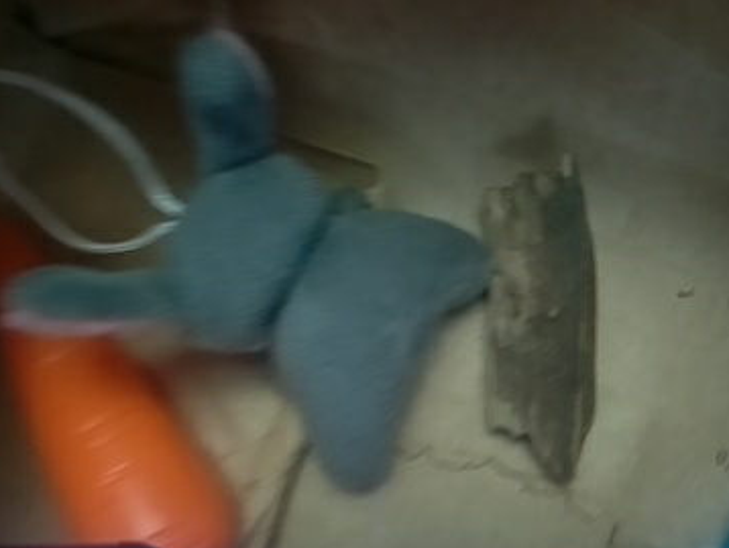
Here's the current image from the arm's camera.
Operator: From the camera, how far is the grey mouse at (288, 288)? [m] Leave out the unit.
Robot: 0.123
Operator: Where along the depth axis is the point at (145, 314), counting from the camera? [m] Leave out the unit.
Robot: 0.111
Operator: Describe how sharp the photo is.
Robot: Blurry and out of focus.
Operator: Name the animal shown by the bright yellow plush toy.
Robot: The plush toy is grey-blue, not yellow; it looks like a rabbit or mouse.
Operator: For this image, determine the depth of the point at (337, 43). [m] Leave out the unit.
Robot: 0.154
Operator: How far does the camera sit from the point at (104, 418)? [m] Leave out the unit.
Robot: 0.132
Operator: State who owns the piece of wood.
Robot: I can't tell from the photo who owns the piece of wood.
